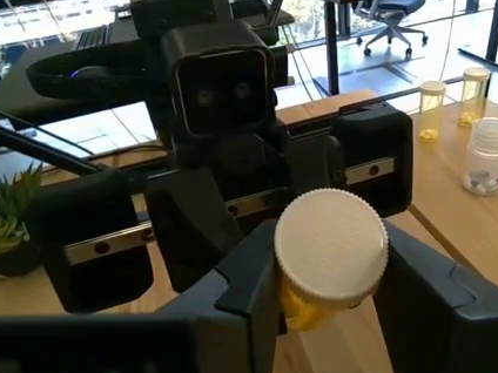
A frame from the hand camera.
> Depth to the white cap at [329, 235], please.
About 0.09 m.
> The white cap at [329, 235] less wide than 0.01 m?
No.
